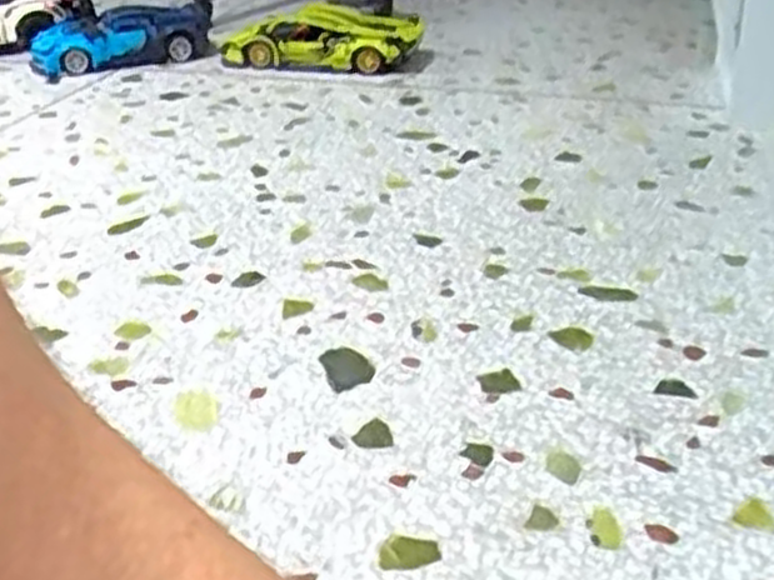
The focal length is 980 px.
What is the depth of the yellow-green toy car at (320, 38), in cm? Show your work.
Opposite edges: (232, 33), (419, 43)
Real size ≈ 31.5 cm
Size in the image = √((419 − 232)² + (43 − 33)²) = 187 px
Depth = focal length × real size / size in the image = 980 × 31.5 / 187 = 165.1 cm
